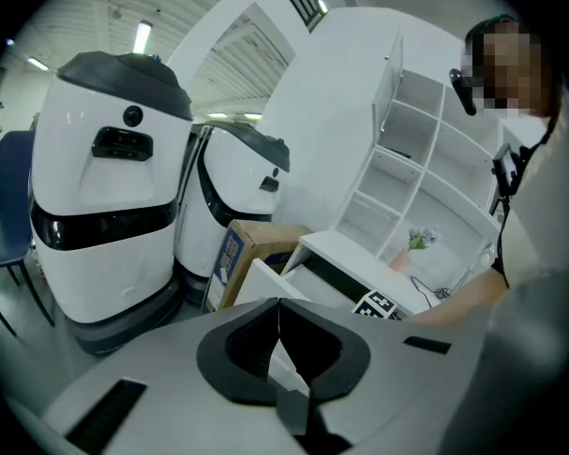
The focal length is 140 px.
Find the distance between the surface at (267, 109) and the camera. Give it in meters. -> 1.189 m
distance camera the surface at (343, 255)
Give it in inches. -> 18.1 in
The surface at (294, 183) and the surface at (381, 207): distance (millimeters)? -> 654 mm
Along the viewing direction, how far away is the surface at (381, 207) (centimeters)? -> 60.8 cm
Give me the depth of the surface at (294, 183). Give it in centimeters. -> 108.0 cm
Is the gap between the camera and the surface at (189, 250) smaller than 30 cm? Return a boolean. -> false
